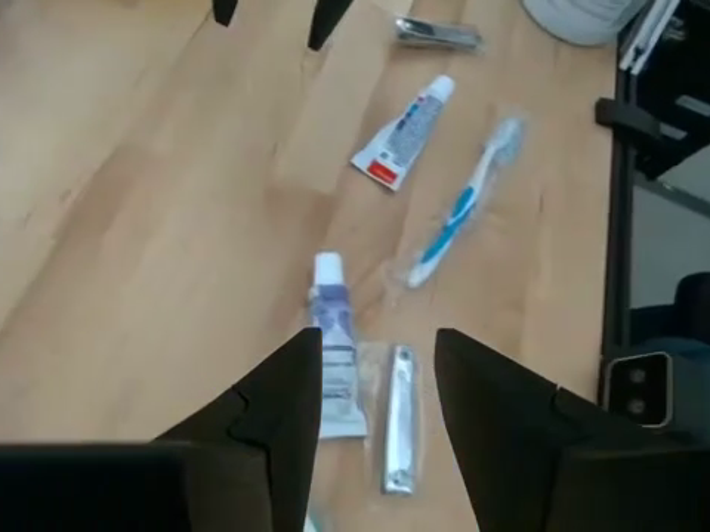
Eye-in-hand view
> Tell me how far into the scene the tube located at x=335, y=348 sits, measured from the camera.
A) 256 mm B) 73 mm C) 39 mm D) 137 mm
A
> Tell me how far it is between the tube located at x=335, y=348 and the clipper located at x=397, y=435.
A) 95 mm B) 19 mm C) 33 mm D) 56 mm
D
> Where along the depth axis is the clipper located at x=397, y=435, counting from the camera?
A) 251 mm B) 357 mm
A
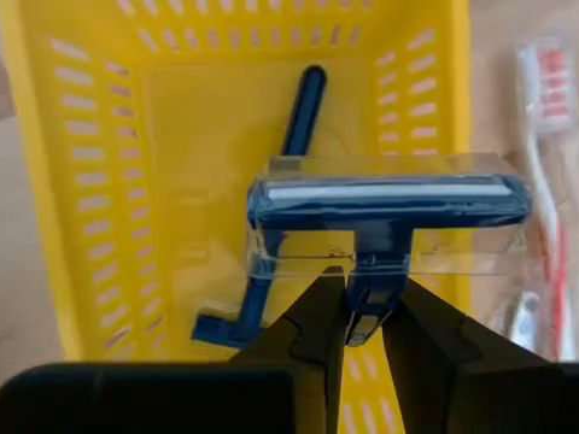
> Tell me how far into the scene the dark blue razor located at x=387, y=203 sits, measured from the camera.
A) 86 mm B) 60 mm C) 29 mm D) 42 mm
B
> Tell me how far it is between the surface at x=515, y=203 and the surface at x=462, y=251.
12 mm
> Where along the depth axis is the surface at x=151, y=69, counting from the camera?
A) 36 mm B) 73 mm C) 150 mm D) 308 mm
C
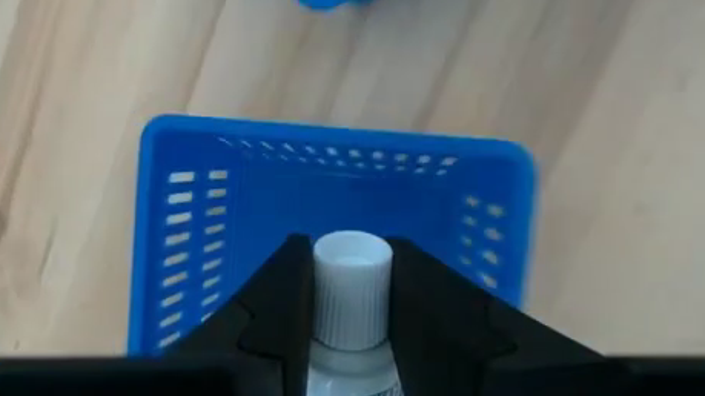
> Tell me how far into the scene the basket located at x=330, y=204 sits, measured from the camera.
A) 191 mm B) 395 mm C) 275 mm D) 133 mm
A
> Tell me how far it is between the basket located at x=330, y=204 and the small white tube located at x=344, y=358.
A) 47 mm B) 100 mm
B
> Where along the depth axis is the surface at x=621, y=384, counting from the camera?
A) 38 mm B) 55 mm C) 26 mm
A
